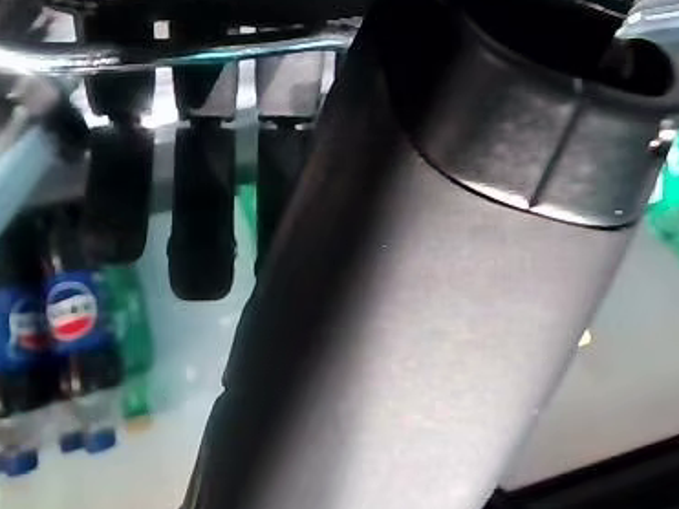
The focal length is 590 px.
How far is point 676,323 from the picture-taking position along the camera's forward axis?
0.76 m

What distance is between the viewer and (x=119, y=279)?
556mm

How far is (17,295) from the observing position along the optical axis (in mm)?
522

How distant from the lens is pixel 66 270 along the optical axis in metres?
0.54

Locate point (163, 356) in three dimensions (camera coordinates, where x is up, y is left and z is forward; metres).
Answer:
(-0.108, 0.188, 0.628)

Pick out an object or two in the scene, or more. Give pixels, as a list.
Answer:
- wire handle (207,55)

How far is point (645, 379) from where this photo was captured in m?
0.74

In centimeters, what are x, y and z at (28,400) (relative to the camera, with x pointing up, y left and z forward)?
(-13.4, 28.6, 53.2)

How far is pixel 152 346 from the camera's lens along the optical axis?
0.62 metres

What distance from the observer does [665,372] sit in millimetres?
748

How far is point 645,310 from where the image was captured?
756mm
